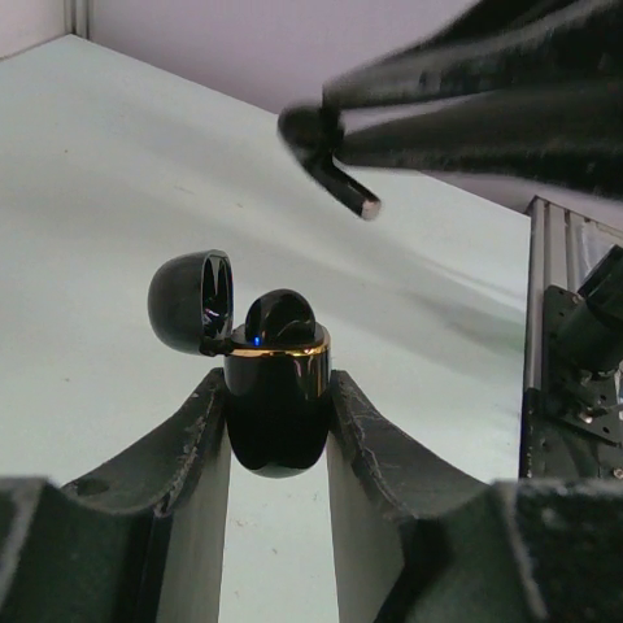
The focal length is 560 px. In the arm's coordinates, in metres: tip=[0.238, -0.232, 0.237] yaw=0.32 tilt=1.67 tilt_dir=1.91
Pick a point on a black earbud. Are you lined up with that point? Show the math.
Black earbud: pixel (275, 349)
Going straight down, the gripper lands: below the image
Gap right in the image ~ -0.008 m
Gap up in the image ~ -0.021 m, after correcting for the viewing angle (in raw pixels, the point is above the landing spot)
Image right, in the arm's axes = (cos(yaw), sin(yaw)) = (cos(0.32), sin(0.32)) = (0.949, 0.315)
Image up, in the arm's axes = (-sin(yaw), cos(yaw)) = (-0.315, 0.949)
Move = gap right * image right + gap up * image up = -0.008 * (0.949, 0.315) + (-0.021) * (-0.315, 0.949) = (-0.001, -0.022) m
Target = tip + move = (0.238, -0.232) + (-0.001, -0.022) = (0.237, -0.254) m
Distance to move = sqrt((-0.001)**2 + (-0.022)**2) = 0.022 m
Lined up (within 0.02 m)? 0.022 >= 0.02, so no
